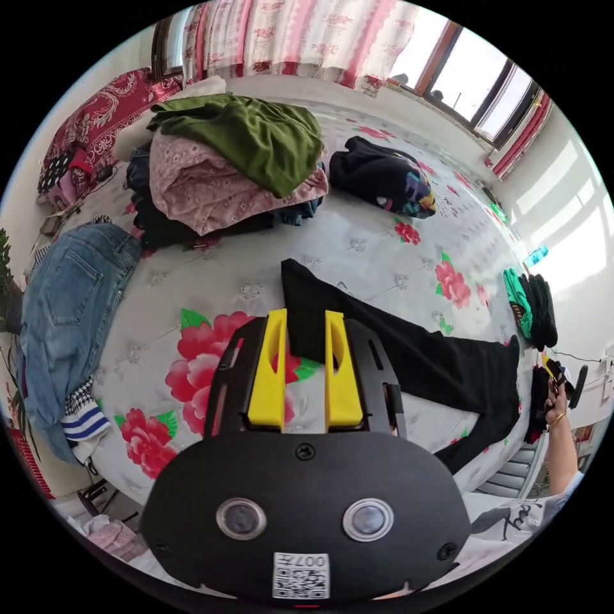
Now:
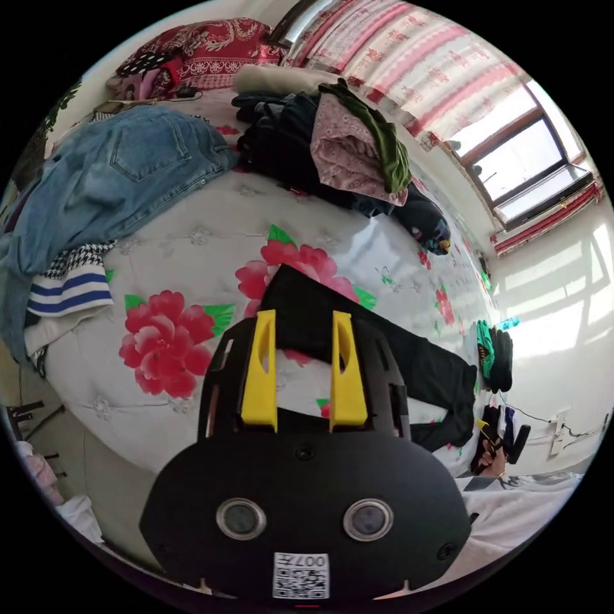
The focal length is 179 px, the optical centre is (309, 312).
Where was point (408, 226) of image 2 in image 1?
[371, 198]
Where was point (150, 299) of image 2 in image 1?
[127, 417]
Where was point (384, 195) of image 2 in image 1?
[285, 199]
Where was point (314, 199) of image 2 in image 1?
[225, 242]
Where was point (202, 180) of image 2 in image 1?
[118, 292]
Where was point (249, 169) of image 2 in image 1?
[154, 248]
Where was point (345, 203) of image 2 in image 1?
[264, 224]
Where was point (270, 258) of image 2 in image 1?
[187, 352]
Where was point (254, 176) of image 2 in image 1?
[161, 253]
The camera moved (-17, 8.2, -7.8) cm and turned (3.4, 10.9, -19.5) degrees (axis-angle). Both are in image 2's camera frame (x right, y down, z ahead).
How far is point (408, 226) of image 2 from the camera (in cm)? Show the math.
In image 1: (371, 198)
Lens distortion: too large to triangulate
Depth by eye ≈ 51.0 cm
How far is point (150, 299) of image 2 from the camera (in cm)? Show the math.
In image 1: (127, 417)
Lens distortion: too large to triangulate
Depth by eye ≈ 17.3 cm
